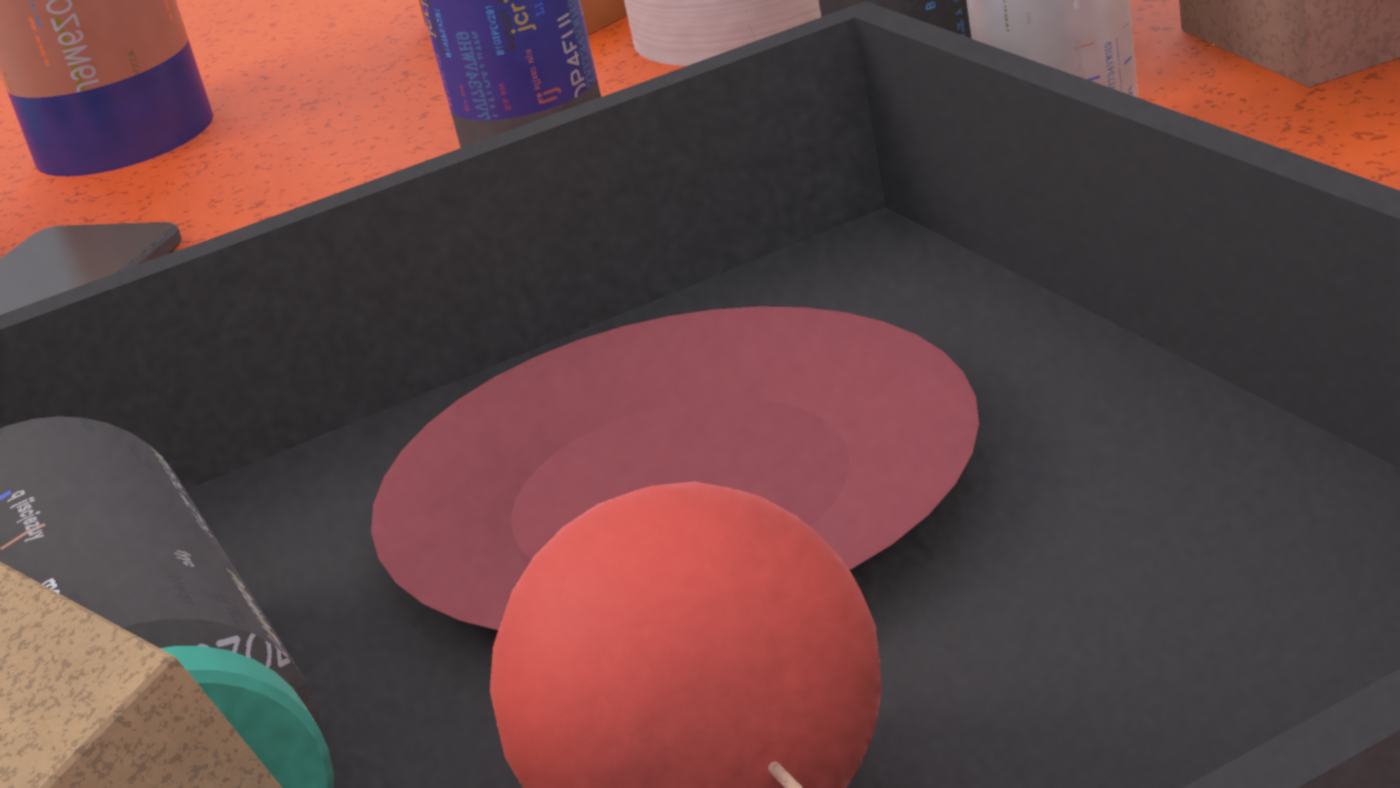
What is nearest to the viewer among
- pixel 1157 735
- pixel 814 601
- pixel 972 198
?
pixel 814 601

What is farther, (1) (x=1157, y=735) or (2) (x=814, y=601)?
(1) (x=1157, y=735)

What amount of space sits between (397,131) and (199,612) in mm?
499

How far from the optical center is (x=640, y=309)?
0.686 metres

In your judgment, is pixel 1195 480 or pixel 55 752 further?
pixel 1195 480

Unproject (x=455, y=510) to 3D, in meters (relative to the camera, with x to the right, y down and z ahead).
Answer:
(-0.070, 0.033, 0.569)

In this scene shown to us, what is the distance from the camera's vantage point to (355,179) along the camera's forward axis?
2.822 ft

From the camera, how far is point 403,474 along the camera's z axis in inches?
23.01

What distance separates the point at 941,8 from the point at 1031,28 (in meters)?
0.072

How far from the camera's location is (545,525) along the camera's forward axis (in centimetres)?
56.5

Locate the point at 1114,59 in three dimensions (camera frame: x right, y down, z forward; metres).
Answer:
(0.143, -0.115, 0.689)

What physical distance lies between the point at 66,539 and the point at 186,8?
0.764 m

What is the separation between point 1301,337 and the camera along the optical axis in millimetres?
531

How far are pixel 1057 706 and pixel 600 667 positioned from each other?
0.125 meters

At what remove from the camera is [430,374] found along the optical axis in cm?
66.0

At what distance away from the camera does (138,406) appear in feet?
2.025

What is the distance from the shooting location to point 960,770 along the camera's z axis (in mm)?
446

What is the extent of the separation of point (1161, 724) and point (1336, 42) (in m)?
0.384

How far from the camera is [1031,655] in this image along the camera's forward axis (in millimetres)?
477

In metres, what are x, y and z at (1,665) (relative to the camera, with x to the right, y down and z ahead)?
(-0.121, 0.047, 0.345)

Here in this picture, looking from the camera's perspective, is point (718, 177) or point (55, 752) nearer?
point (55, 752)

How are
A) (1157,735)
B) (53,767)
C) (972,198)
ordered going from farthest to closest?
1. (972,198)
2. (1157,735)
3. (53,767)

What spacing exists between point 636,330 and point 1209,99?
0.261 meters
